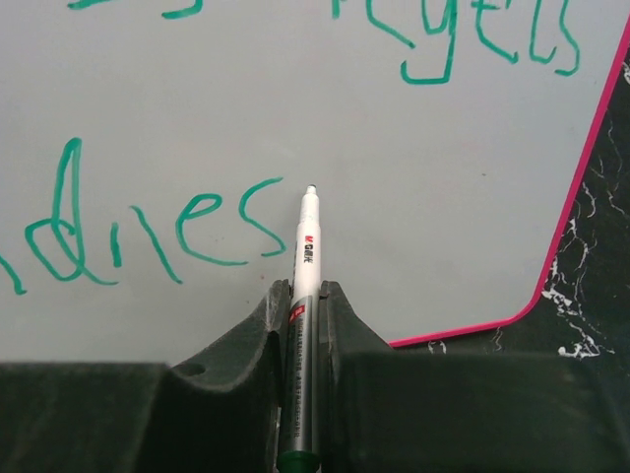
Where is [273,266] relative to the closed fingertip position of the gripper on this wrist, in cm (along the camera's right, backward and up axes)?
(-2.0, -8.7, 0.3)

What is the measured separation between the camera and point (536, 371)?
3.3 centimetres

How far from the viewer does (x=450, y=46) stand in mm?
194

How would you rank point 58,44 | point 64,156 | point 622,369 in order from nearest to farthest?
point 58,44 → point 64,156 → point 622,369

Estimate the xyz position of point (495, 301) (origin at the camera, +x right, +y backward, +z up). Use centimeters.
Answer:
(12.5, -29.0, -4.5)

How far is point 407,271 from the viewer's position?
259 millimetres

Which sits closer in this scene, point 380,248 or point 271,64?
point 271,64

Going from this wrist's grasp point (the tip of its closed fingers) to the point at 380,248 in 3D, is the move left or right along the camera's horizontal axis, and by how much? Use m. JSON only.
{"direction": "right", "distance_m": 0.041}

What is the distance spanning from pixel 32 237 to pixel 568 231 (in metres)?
0.40

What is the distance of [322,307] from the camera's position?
0.12 m

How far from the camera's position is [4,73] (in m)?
0.17

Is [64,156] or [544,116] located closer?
[64,156]

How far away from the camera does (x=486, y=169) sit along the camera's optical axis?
0.762 feet

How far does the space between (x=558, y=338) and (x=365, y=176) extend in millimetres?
227

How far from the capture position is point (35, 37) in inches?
6.35

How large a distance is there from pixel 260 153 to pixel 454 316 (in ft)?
0.58

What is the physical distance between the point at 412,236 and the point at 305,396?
6.43 inches

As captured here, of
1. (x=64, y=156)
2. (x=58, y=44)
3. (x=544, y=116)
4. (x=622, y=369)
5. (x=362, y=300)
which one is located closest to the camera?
(x=58, y=44)

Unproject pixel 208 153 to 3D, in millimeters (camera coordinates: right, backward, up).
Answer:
(-48, -196, 38)

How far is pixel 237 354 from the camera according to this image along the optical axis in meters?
0.08

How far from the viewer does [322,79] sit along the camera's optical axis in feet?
0.62

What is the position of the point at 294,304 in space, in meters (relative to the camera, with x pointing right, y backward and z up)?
(-0.006, -0.132, -0.021)

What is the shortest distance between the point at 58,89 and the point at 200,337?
146mm

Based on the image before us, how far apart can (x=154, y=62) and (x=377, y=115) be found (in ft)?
0.33

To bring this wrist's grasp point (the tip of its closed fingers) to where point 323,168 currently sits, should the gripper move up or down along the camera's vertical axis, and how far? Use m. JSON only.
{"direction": "up", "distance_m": 0.052}

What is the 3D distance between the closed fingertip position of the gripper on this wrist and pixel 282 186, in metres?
0.08
